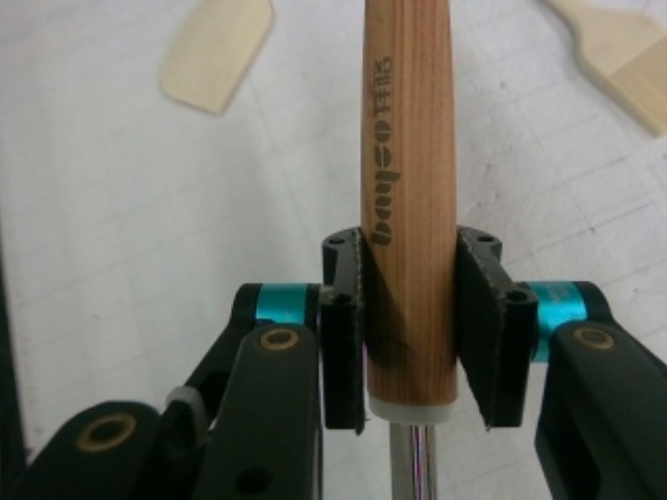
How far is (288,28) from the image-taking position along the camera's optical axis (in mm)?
204

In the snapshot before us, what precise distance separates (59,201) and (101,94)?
5.3 centimetres

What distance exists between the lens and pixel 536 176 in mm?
163

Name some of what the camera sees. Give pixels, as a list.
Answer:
- wooden handle (409, 157)

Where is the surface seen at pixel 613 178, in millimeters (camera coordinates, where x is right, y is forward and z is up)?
(102, 158, 26)

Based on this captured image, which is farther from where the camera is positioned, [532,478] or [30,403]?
[30,403]

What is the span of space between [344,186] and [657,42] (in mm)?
131

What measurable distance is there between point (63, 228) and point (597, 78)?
0.732 feet

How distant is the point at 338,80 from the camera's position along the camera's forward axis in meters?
0.191

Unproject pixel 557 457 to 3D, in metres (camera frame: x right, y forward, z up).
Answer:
(0.034, 0.067, -0.032)

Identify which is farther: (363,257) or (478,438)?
(478,438)

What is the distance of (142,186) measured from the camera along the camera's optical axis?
19.4 cm

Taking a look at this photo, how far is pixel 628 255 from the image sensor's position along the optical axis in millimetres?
149

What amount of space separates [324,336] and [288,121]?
13.3 cm

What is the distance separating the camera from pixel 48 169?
0.675 feet

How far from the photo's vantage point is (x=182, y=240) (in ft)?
0.600

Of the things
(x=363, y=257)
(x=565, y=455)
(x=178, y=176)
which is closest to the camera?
(x=565, y=455)

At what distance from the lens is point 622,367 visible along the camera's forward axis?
5.9 centimetres
